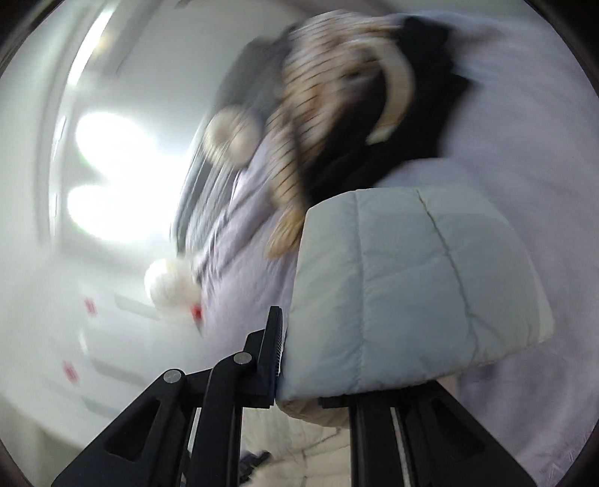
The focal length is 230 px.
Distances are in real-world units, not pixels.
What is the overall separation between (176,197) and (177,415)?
5.759 feet

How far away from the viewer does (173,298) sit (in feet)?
6.167

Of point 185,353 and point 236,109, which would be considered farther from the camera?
point 185,353

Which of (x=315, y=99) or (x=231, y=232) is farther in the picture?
(x=231, y=232)

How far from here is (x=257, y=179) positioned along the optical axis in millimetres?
1037

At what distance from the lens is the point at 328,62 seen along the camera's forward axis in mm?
306

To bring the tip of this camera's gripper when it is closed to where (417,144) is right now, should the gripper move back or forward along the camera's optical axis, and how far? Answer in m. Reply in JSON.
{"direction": "forward", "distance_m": 0.137}

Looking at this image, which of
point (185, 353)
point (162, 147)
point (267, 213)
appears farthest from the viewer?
point (185, 353)

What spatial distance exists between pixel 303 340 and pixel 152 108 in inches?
73.34

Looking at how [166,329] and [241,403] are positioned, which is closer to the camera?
[241,403]

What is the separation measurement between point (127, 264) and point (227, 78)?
78.64 inches

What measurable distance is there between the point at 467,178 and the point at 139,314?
2.387 m

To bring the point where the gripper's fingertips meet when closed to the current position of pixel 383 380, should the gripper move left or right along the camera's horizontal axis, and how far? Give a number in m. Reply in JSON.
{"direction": "right", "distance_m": 0.024}

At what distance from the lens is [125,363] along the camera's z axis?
53.98 inches

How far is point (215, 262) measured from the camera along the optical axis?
132.6cm

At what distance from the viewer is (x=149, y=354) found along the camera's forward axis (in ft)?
5.200

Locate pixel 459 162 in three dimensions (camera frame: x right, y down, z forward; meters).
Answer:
(0.205, -0.115, 0.216)

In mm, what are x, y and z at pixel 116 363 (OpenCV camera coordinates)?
(-1463, 890, 1308)

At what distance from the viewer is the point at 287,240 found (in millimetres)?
549

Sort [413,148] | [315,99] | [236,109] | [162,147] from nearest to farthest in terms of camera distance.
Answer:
1. [413,148]
2. [315,99]
3. [236,109]
4. [162,147]

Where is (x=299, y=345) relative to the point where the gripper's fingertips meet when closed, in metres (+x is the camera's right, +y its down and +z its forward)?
(0.001, -0.005, -0.054)

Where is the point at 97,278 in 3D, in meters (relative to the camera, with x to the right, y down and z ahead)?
(-2.006, 0.240, 1.695)

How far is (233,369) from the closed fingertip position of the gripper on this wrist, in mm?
65

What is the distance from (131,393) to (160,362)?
42.4 cm

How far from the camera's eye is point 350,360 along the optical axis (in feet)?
0.204

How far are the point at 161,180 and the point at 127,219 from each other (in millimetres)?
580

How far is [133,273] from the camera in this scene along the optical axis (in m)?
2.037
